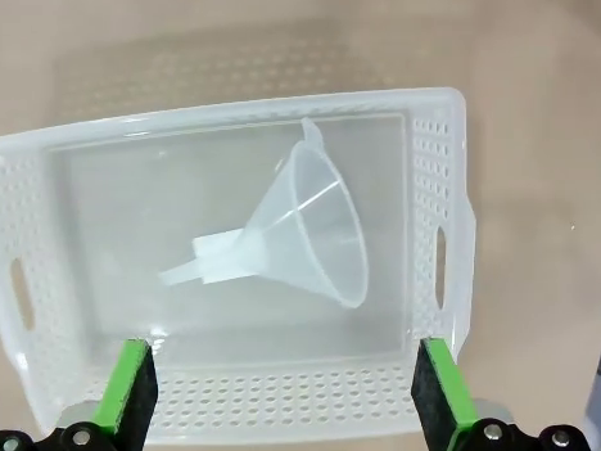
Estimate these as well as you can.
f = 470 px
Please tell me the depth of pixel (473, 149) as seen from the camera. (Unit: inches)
around 12.4 in
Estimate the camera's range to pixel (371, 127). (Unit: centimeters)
around 30.9 cm
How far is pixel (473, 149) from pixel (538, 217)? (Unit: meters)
around 0.078 m
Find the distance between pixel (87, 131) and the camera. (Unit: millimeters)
around 233 mm
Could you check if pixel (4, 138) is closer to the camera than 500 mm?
yep
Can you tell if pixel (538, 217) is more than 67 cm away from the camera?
nope
